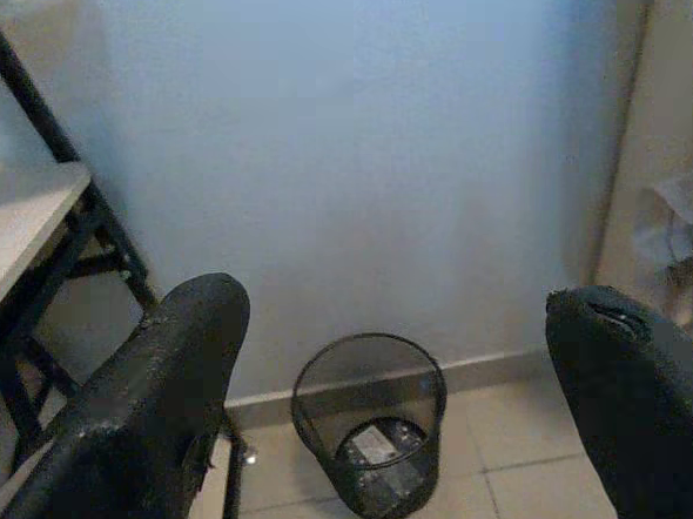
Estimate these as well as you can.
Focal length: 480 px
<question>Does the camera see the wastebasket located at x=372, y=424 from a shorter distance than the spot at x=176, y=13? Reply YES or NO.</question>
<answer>NO</answer>
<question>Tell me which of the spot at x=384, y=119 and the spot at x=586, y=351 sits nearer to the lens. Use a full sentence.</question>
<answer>Of the spot at x=384, y=119 and the spot at x=586, y=351, the lower depth value goes to the spot at x=586, y=351.</answer>
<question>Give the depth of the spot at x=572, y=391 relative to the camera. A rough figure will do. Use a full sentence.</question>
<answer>Measured from the camera, the spot at x=572, y=391 is 4 inches away.</answer>
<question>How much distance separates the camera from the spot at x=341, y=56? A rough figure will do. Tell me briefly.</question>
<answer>The spot at x=341, y=56 is at a depth of 23 inches.</answer>
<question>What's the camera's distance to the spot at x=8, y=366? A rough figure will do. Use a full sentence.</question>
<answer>The estimated depth of the spot at x=8, y=366 from the camera is 18 inches.</answer>
